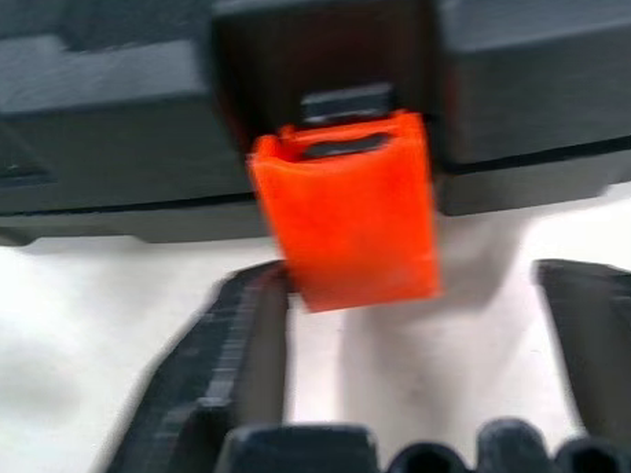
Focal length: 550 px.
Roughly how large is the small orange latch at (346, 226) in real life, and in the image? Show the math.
Actual span ~ 3.4 cm
Endpoints: (334, 127), (357, 305)
Span in the image = sqrt((357 - 334)**2 + (305 - 127)**2) = 179 px
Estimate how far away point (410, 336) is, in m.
0.133
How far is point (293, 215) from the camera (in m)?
0.089
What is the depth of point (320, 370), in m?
0.132
